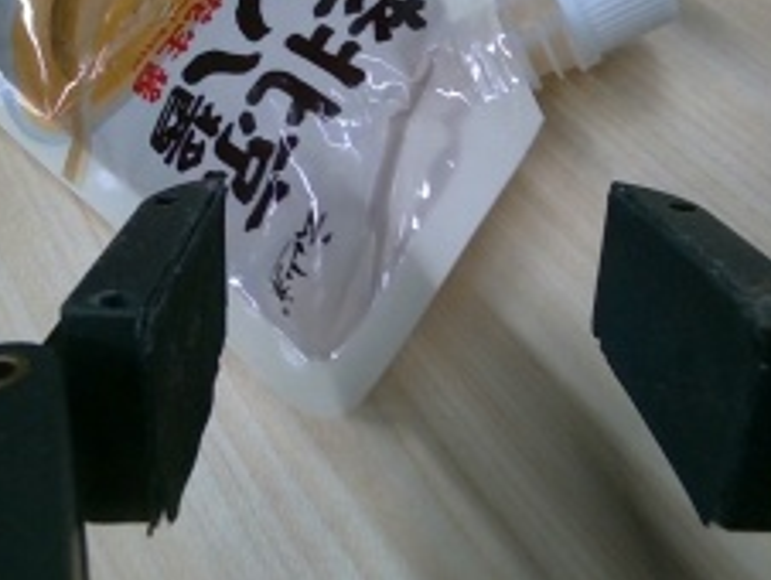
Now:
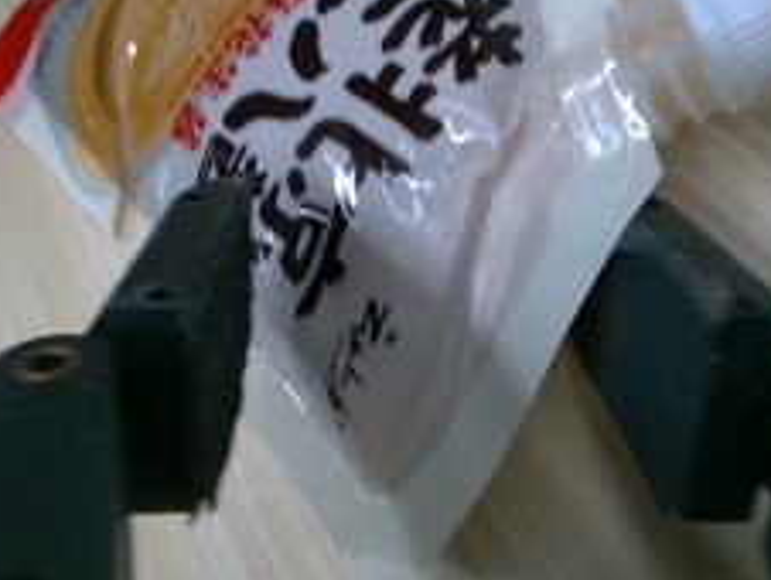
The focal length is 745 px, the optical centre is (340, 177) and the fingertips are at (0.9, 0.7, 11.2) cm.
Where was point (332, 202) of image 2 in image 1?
[276, 137]
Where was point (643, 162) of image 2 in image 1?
[526, 104]
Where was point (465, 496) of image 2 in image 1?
[385, 355]
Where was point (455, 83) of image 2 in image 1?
[374, 42]
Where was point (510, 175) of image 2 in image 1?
[418, 113]
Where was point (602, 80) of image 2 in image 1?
[495, 44]
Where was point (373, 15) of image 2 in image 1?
out of view
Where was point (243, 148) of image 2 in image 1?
[201, 97]
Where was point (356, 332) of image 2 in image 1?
[299, 236]
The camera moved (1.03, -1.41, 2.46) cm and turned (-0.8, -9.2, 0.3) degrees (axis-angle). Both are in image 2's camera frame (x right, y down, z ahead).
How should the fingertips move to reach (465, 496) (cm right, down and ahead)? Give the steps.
Same point in image 1: (385, 355)
Lens distortion: small
Without the rotation = (385, 355) rotated by (0.8, 9.2, -0.3) degrees = (508, 347)
Disparity in y = 347 - 496 = -149 px
Pixels from centre = 347 - 177 = 170 px
Depth = (focal length * move down - pixels from centre * move ahead) / disparity = (745 * (-1.41) - 170 * 2.46) / (-149) = (-1050.45 - 418.2) / (-149) = -1468.65 / (-149) = 9.9 cm
Right of the camera = (x - centre x) * depth / focal length = (465 - 340) * 9.9 / 745 = 1.7 cm
Down from the camera = (y - centre y) * depth / focal length = (496 - 177) * 9.9 / 745 = 4.2 cm
From the fingertips = (right, down, depth) - fingertips = (1.7, 4.2, 9.9) - (0.9, 0.7, 11.2) = (0.8, 3.5, -1.3) cm
Between the fingers? no
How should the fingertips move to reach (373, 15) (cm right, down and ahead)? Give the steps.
Same point in image 1: out of view, so can't triangulate
Depth by eye: about 11.9 cm
Right of the camera = (x - centre x) * depth / focal length = (373 - 340) * 11.9 / 745 = 0.5 cm
Down from the camera = (y - centre y) * depth / focal length = (15 - 177) * 11.9 / 745 = -2.6 cm
From the fingertips = (right, down, depth) - fingertips = (0.5, -2.6, 11.9) - (0.9, 0.7, 11.2) = (-0.4, -3.3, 0.7) cm
Between the fingers? no
